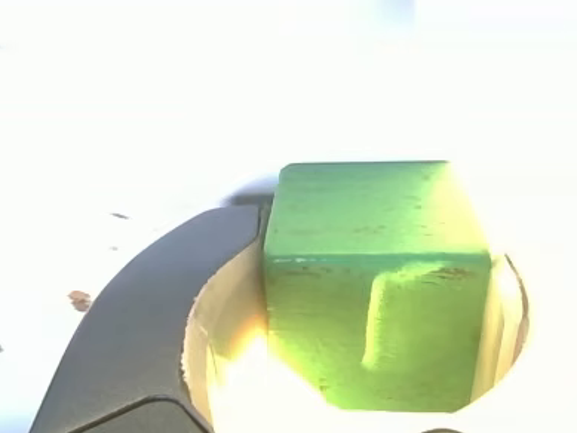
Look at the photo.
### Estimate the depth separation of the spot at pixel (325, 137) relative to the spot at pixel (353, 294). Measure in cm. Tell me briefly.
It's 3.2 cm deeper.

### Estimate the depth separation of the spot at pixel (3, 251) relative to the spot at pixel (496, 119). Measure in cm. Tell me briefly.
It's 2.9 cm deeper.

### Estimate the depth separation of the spot at pixel (251, 162) relative to the spot at pixel (402, 316). Measure in cm. Tell me briefly.
It's 3.6 cm deeper.

